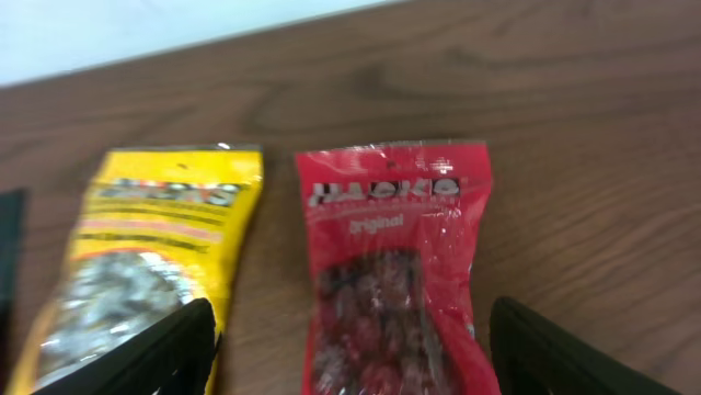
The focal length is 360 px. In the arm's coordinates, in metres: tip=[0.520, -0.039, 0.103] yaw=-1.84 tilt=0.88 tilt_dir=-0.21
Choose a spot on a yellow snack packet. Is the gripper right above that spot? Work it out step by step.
Yellow snack packet: at (171, 196)
Going straight down, the gripper lands at: (360, 347)
Error right in the picture ≈ -0.112 m
Error up in the picture ≈ 0.080 m
Picture right, in the arm's axes = (cos(yaw), sin(yaw)) = (cos(-1.84), sin(-1.84)) = (-0.266, -0.964)
Picture up, in the arm's axes = (-sin(yaw), cos(yaw)) = (0.964, -0.266)
Move = error right · picture right + error up · picture up = -0.112 · (-0.266, -0.964) + 0.080 · (0.964, -0.266) = (0.107, 0.087) m
New position = tip + move = (0.520, -0.039) + (0.107, 0.087) = (0.627, 0.048) m
Distance to move = √(0.107² + 0.087²) = 0.138 m
Lined up (within 0.02 m)? 0.138 ≥ 0.02, so no
